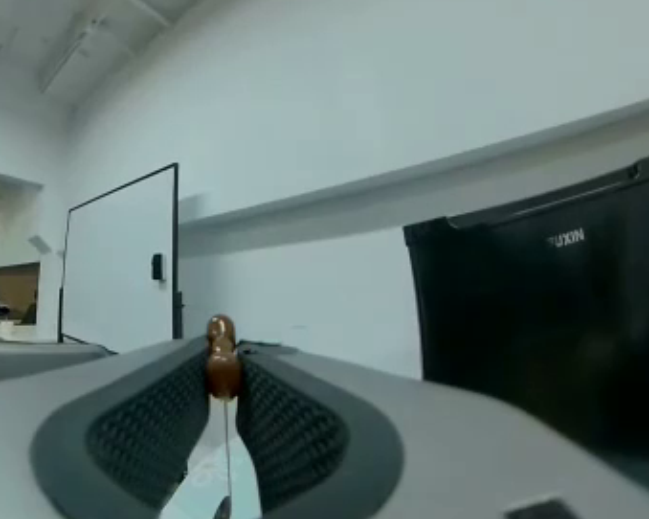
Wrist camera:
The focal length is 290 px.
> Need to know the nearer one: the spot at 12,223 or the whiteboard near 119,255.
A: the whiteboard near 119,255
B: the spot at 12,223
A: the whiteboard near 119,255
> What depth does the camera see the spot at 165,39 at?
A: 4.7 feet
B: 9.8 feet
A: 4.7 feet
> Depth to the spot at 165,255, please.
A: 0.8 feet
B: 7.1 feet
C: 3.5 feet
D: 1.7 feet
C: 3.5 feet
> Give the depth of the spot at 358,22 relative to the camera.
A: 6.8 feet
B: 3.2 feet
B: 3.2 feet
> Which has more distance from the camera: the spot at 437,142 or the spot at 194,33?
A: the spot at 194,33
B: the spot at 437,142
A: the spot at 194,33
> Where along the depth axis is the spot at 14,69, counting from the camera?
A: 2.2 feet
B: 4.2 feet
B: 4.2 feet
